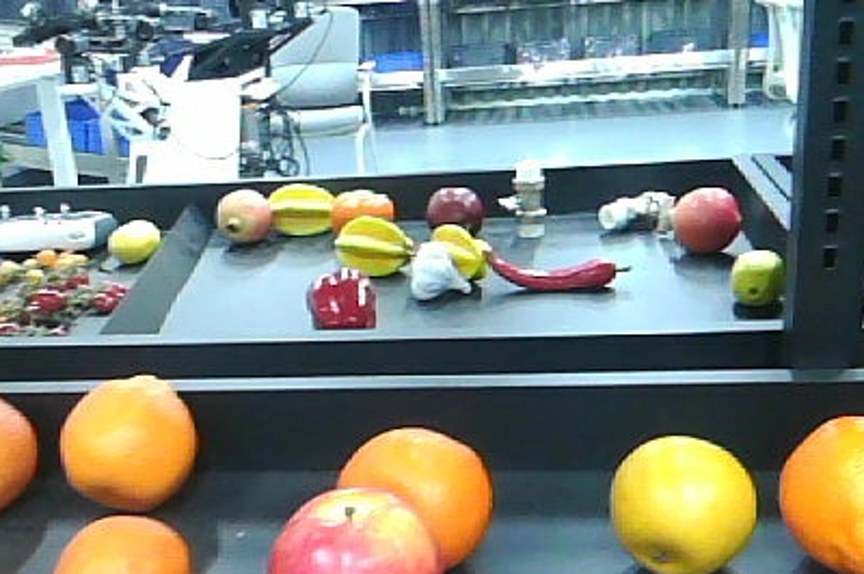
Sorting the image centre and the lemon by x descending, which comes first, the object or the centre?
the object
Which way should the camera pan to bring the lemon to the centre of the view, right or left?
right
